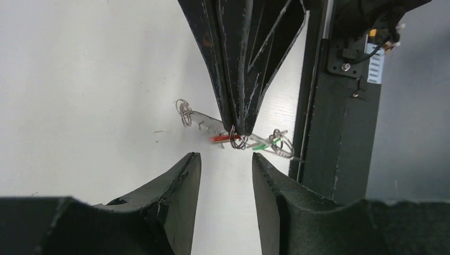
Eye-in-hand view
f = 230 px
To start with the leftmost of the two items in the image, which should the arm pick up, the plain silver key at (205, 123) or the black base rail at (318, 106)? The plain silver key
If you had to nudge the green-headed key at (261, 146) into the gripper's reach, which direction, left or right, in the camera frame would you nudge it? Left
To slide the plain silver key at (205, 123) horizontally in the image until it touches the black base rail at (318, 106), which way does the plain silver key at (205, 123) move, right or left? Right
